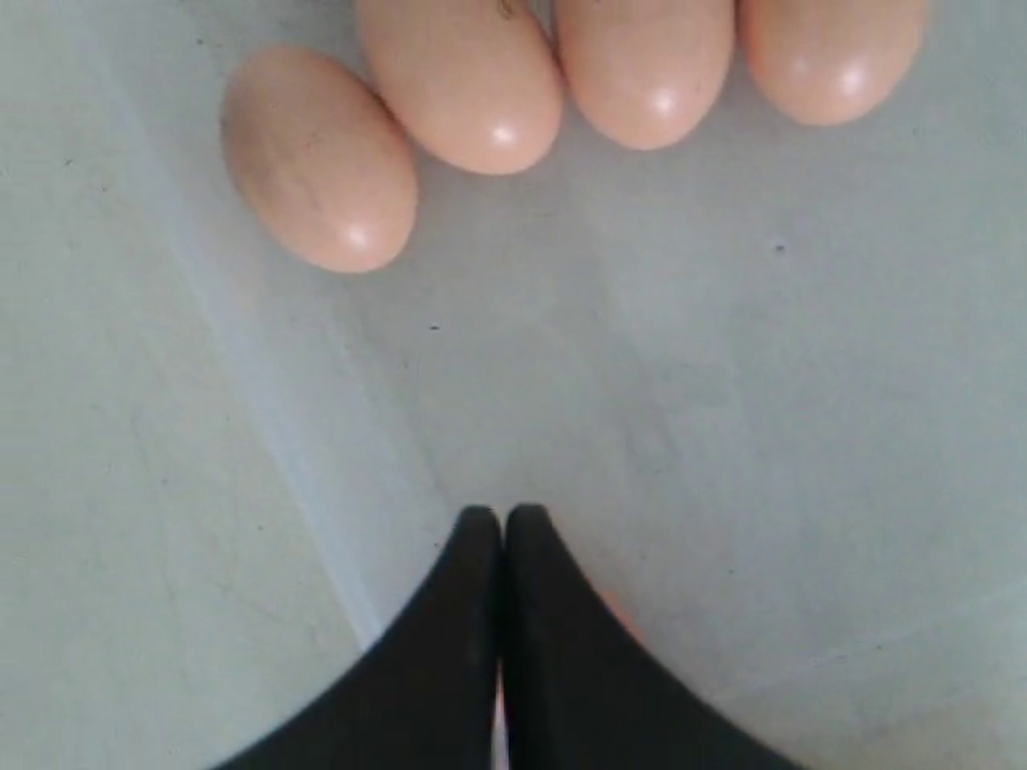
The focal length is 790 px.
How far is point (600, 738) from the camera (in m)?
0.06
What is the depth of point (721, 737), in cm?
6.4
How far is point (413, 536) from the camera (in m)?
0.23
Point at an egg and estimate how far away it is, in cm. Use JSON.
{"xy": [318, 159], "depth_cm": 18.3}
